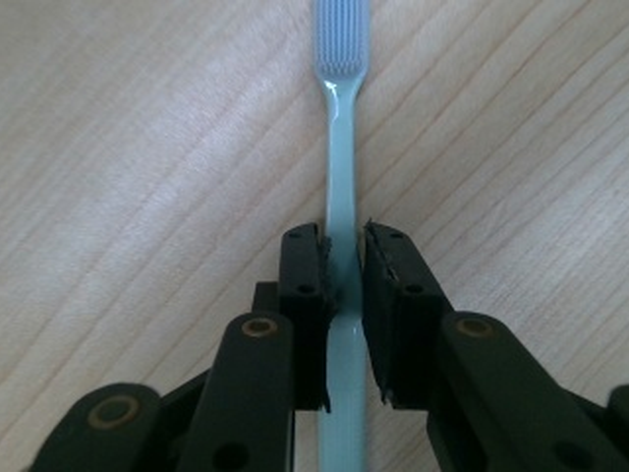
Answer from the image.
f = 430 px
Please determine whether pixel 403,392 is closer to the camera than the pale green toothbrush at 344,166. Yes.
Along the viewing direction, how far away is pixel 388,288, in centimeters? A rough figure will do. 8 centimeters.
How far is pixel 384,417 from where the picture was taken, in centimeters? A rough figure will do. 11 centimeters.
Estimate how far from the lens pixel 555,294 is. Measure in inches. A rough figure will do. 5 inches.
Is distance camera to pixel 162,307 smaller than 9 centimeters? No.
